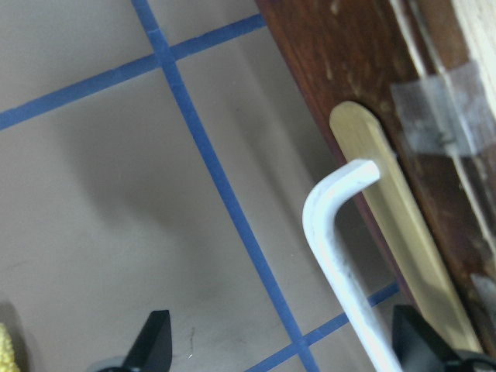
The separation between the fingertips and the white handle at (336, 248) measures 5.0 cm.
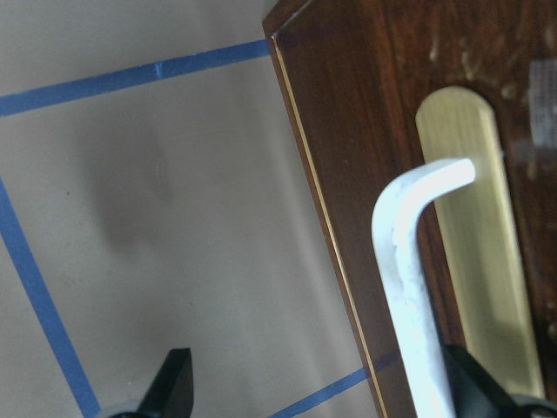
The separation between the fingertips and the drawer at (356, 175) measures 9.0 cm.
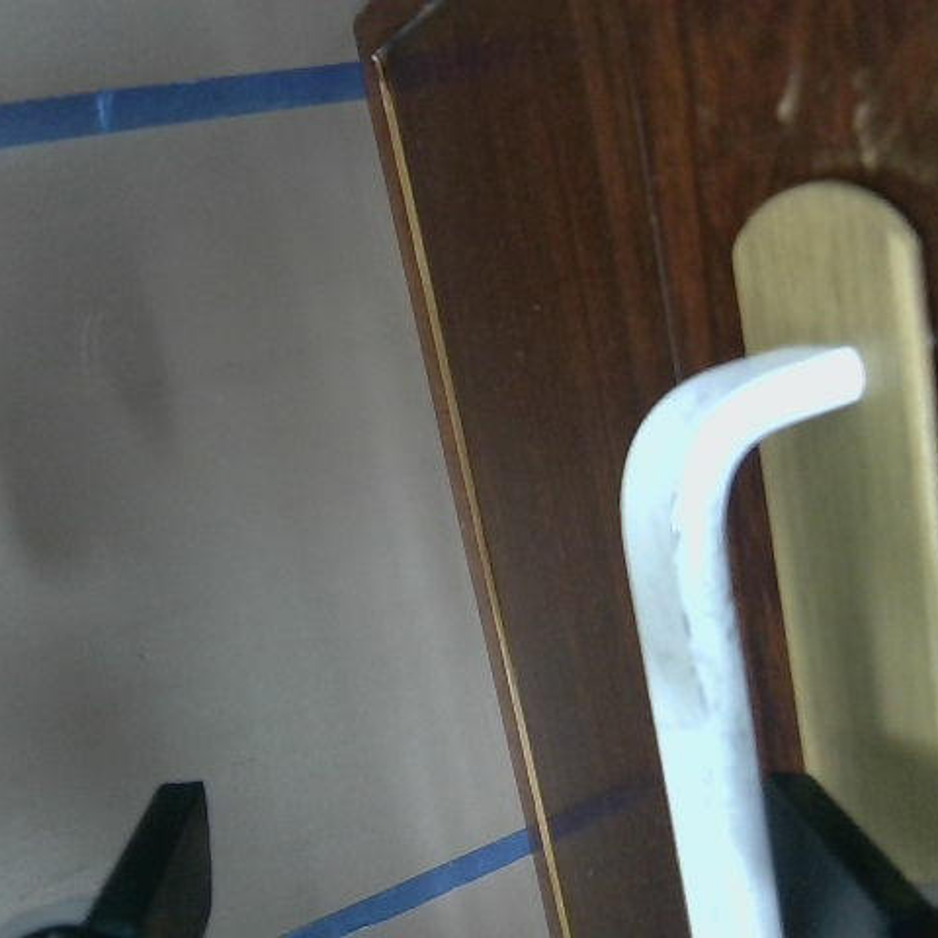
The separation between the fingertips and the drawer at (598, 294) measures 9.5 cm.
